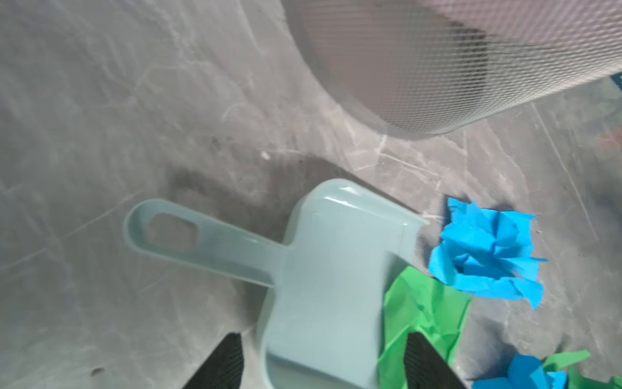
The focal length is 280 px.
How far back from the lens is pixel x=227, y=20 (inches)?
Pixel x=227, y=20 lies at roughly 7.3 in from the camera.
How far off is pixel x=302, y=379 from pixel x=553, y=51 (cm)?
The direct distance between pixel x=553, y=51 and pixel x=302, y=379 works out to 20.8 cm.
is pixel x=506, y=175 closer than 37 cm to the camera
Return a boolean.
true
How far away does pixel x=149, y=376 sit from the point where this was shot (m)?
Pixel x=149, y=376 appears at a camera distance of 0.143 m.
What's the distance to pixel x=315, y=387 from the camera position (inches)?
The camera sees pixel x=315, y=387 at a depth of 6.8 in.
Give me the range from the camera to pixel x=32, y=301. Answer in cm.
The camera is separated from pixel x=32, y=301 by 13.0 cm.
